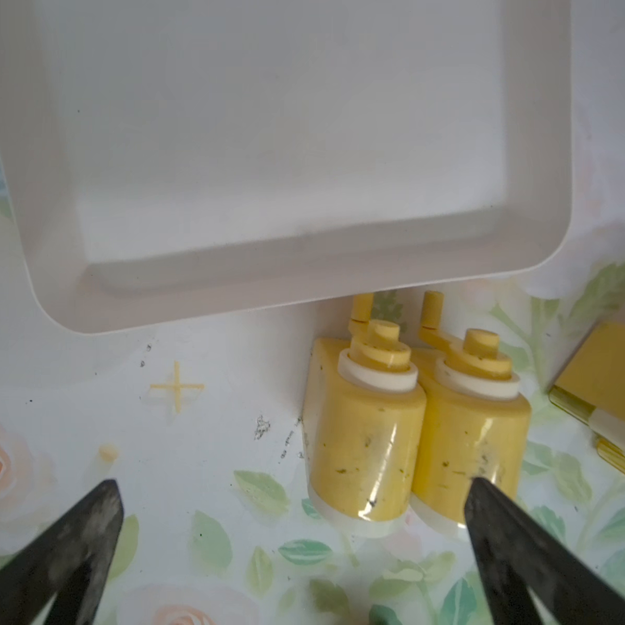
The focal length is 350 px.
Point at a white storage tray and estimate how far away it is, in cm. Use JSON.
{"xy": [248, 152], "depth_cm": 20.0}
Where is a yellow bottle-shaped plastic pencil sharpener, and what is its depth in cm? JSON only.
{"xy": [366, 400], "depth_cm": 14.7}
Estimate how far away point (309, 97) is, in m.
0.197
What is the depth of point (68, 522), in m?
0.077
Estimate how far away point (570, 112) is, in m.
0.171
